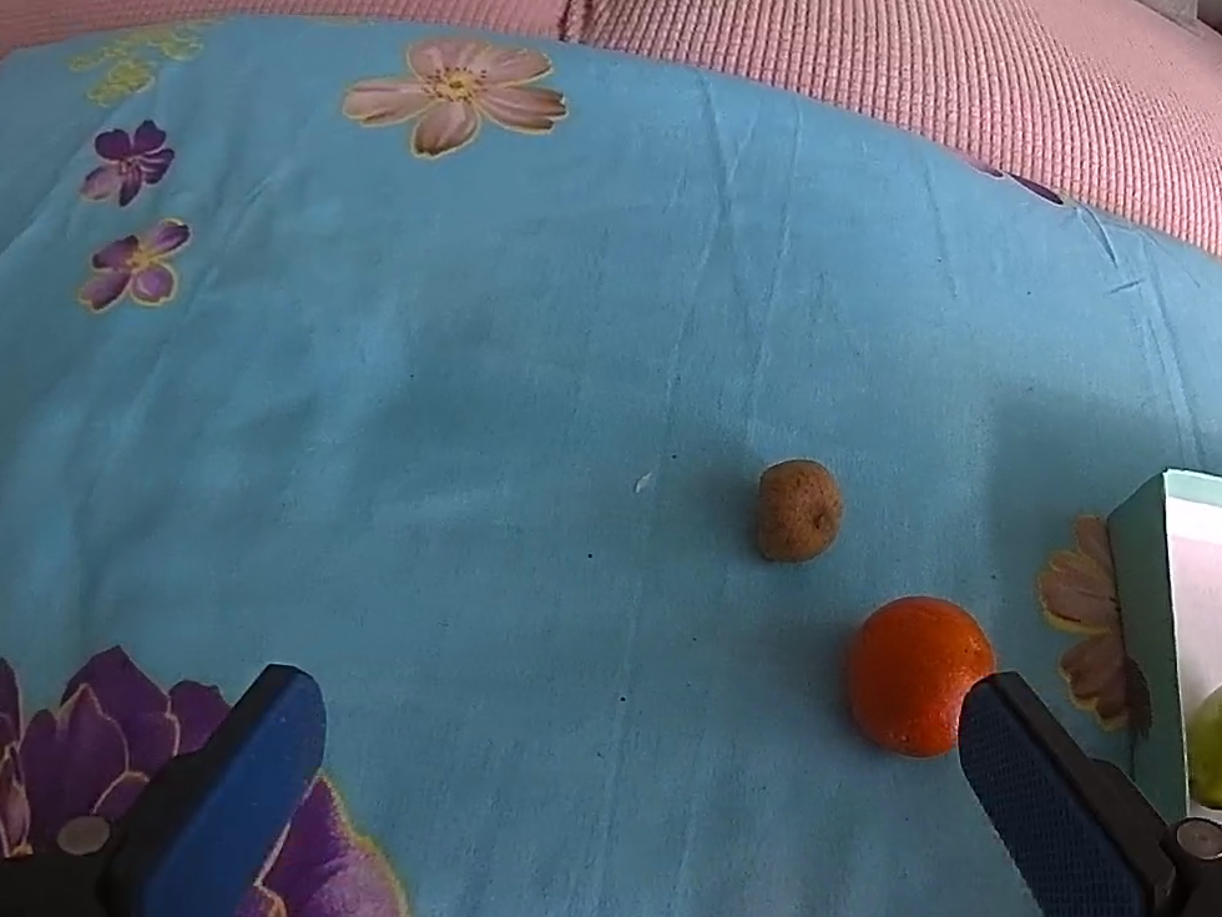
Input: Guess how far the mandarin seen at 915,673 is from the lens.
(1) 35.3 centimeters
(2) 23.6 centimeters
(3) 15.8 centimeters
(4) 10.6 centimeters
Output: 3
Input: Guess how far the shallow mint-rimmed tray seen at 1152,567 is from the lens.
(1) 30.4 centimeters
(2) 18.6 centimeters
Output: 2
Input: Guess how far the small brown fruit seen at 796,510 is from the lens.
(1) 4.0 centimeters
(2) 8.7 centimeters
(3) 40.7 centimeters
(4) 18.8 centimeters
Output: 4
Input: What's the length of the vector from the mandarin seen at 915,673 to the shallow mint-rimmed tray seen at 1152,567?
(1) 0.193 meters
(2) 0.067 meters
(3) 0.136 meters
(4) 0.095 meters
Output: 4
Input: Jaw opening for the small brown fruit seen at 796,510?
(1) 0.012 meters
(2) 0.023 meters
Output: 2
